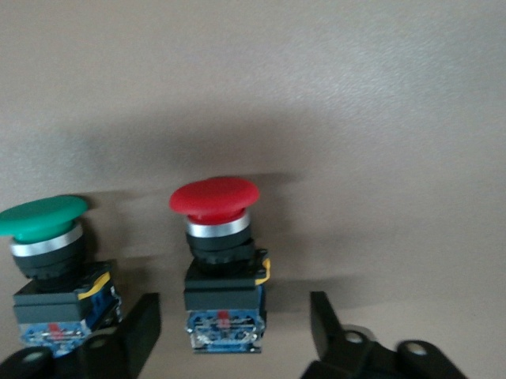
<question>If you number the objects in this photo along a horizontal line so that the green button at (50, 269) gets a smaller number than the red button at (217, 261), do you start counting from the right or left?</question>
<answer>Left</answer>
<question>If the green button at (50, 269) were pushed sideways toward the image's middle, would it go right or left?</question>
<answer>Right</answer>
